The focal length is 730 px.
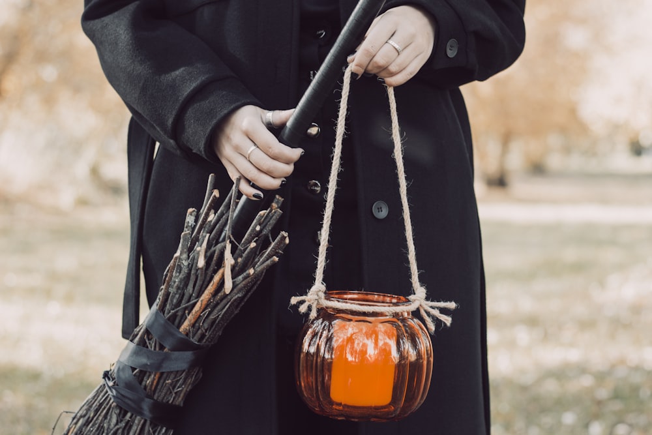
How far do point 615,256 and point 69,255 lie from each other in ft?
29.7

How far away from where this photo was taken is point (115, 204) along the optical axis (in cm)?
1906

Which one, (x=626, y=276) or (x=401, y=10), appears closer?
(x=401, y=10)

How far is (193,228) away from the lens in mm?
1632

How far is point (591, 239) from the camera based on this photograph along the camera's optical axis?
48.5 feet

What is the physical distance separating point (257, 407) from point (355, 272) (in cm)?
38

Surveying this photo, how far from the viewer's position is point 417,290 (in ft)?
4.70

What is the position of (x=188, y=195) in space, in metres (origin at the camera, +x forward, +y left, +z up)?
(1.71, 0.32, 0.05)

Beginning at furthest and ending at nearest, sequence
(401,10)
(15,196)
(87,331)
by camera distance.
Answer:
(15,196) → (87,331) → (401,10)

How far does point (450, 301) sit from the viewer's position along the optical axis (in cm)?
168

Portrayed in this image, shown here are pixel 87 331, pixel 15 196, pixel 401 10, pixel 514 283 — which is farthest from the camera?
pixel 15 196

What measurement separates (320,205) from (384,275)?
8.6 inches

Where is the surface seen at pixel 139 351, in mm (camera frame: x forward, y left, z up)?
(1605, 407, -292)

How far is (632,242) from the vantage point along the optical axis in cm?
1446

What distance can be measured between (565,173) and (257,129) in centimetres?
4823

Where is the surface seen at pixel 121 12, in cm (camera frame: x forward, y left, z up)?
(169, 47, 47)

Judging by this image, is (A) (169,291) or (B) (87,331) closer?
(A) (169,291)

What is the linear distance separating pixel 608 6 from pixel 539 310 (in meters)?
14.8

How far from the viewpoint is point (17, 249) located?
11.9 meters

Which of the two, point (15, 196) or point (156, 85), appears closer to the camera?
point (156, 85)

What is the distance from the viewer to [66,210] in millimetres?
17062

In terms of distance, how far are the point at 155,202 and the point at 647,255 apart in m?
12.4

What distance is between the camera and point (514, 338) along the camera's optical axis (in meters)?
7.14
